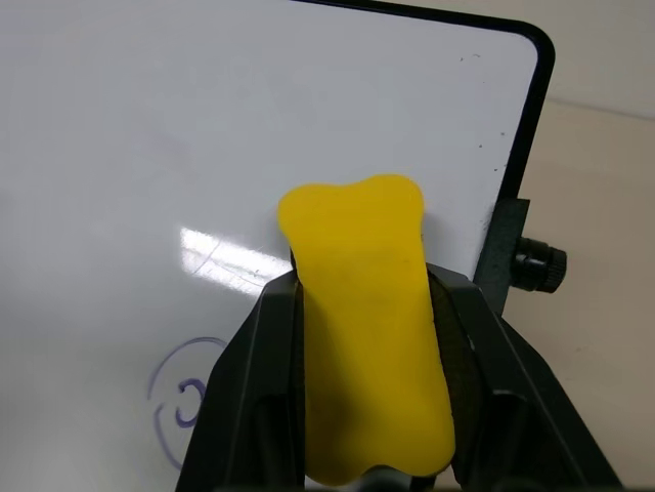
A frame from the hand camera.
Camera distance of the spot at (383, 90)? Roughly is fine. 14 centimeters
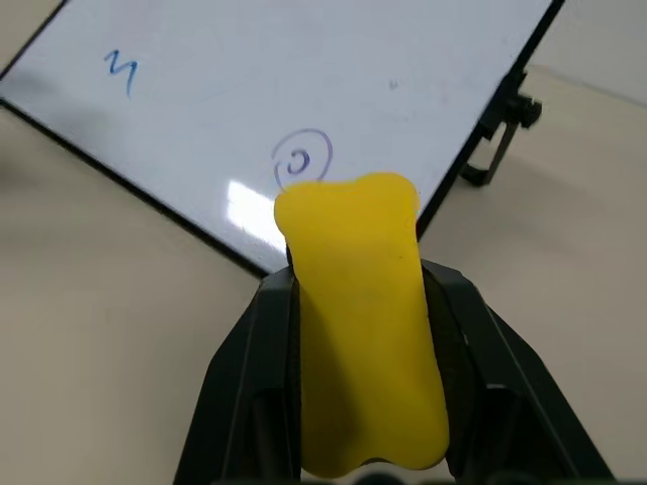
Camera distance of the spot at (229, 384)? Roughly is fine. 6 centimeters
